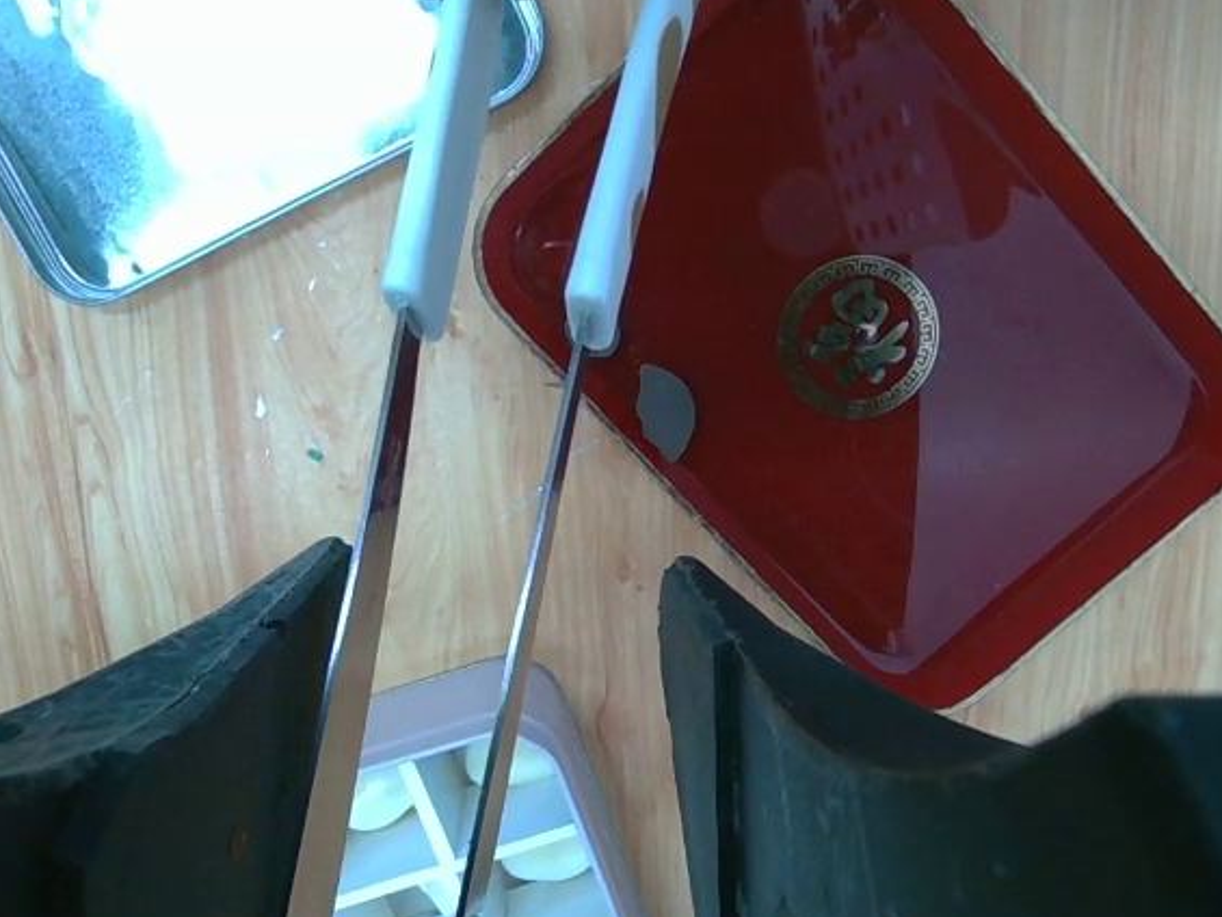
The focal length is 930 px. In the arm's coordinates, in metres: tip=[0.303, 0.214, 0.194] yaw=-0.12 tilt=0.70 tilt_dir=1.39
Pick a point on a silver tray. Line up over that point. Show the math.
Silver tray: pixel (174, 83)
Spot straight below the gripper: (508, 420)
Gap right in the picture: about -0.107 m
Gap up in the picture: about 0.114 m
Picture right, in the arm's axes = (cos(yaw), sin(yaw)) = (cos(-0.12), sin(-0.12)) = (0.993, -0.120)
Picture up, in the arm's axes = (-sin(yaw), cos(yaw)) = (0.120, 0.993)
Move = gap right * picture right + gap up * picture up = -0.107 * (0.993, -0.120) + 0.114 * (0.120, 0.993) = (-0.093, 0.126) m
Goal = tip + move = (0.303, 0.214) + (-0.093, 0.126) = (0.210, 0.340) m
Distance to move = sqrt((-0.093)^2 + 0.126^2) = 0.157 m
Lined up to begin with (within 0.02 m)? 0.157 >= 0.02, so no
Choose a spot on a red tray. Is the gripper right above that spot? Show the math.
Red tray: pixel (976, 388)
Spot straight below the gripper: (508, 420)
Gap right in the picture: about 0.162 m
Gap up in the picture: about 0.010 m
Picture right, in the arm's axes = (cos(yaw), sin(yaw)) = (cos(-0.12), sin(-0.12)) = (0.993, -0.120)
Picture up, in the arm's axes = (-sin(yaw), cos(yaw)) = (0.120, 0.993)
Move = gap right * picture right + gap up * picture up = 0.162 * (0.993, -0.120) + 0.010 * (0.120, 0.993) = (0.162, -0.010) m
Goal = tip + move = (0.303, 0.214) + (0.162, -0.010) = (0.465, 0.204) m
Distance to move = sqrt(0.162^2 + (-0.010)^2) = 0.162 m
Lined up (within 0.02 m)? 0.162 >= 0.02, so no
